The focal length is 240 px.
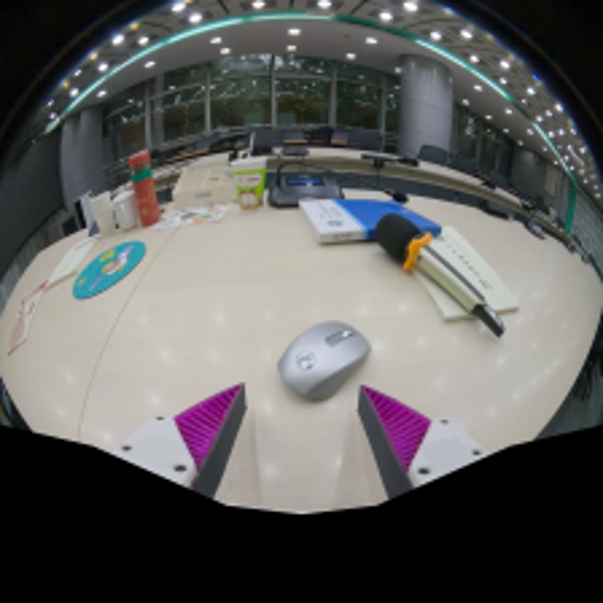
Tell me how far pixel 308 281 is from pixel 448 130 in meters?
4.392

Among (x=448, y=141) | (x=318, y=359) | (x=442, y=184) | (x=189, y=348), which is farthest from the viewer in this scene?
(x=448, y=141)

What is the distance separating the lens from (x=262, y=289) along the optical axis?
32.9cm

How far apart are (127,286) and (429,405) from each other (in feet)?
1.571

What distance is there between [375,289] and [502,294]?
0.261 metres

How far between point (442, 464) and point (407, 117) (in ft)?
14.837

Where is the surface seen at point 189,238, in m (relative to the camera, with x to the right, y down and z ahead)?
(-0.245, -0.136, 0.461)

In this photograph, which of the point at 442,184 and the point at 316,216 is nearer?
the point at 316,216

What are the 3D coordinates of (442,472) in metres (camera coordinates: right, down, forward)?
(0.052, 0.064, 0.056)

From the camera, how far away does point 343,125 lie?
13.987ft

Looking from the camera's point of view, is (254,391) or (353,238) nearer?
(254,391)

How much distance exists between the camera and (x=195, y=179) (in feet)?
2.055

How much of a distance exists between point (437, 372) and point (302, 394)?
153mm

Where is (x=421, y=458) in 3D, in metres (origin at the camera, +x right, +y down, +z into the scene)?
(0.048, 0.064, 0.069)

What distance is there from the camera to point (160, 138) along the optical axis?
11.136 ft

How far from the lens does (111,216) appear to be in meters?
0.512

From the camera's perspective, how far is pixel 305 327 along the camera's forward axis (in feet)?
0.907

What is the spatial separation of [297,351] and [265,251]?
24.3cm

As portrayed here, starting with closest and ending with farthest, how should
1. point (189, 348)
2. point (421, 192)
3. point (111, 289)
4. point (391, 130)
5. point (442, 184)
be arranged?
point (189, 348), point (111, 289), point (442, 184), point (421, 192), point (391, 130)

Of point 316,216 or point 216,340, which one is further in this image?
point 316,216

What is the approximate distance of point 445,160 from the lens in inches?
100.24

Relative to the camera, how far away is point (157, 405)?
0.189 m

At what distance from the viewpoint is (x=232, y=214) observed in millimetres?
559
